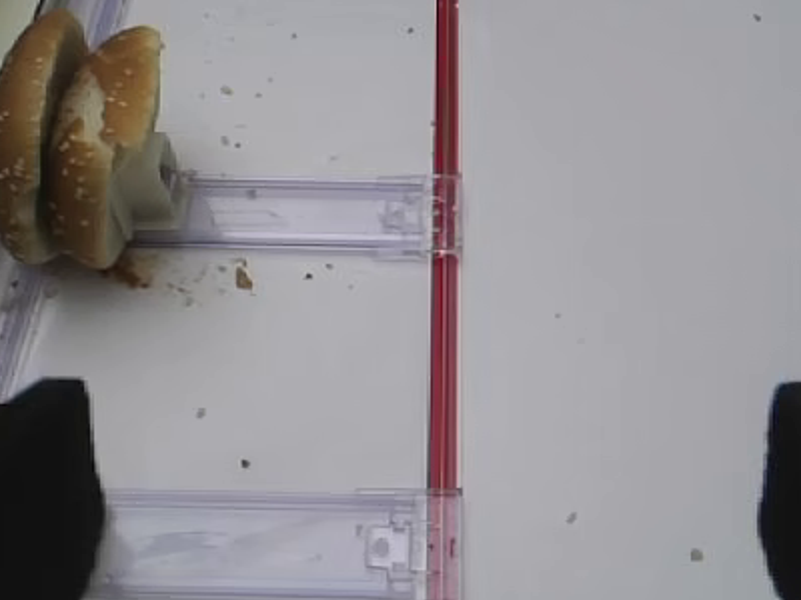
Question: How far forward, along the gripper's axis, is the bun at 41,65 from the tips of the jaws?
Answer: Approximately 0.224 m

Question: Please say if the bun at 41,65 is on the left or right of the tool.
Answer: Left

